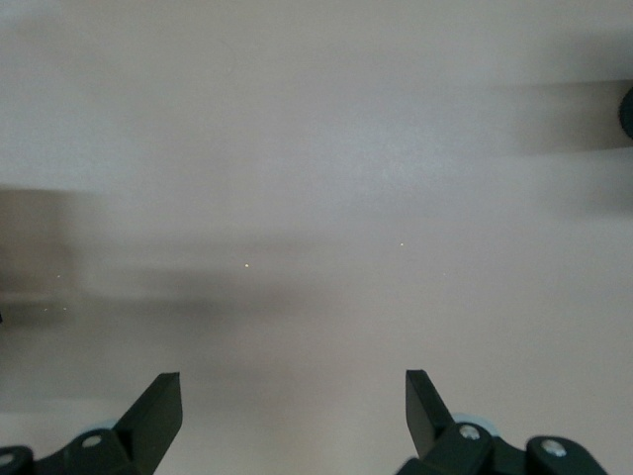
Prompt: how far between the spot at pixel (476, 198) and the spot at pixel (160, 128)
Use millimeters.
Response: 495

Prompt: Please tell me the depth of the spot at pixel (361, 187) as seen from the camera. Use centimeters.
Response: 58.8

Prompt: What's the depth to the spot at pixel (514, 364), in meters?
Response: 0.614

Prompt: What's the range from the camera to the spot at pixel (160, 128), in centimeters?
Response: 58.5

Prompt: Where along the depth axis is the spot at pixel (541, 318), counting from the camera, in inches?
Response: 23.7

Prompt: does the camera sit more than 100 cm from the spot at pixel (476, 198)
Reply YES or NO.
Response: NO.

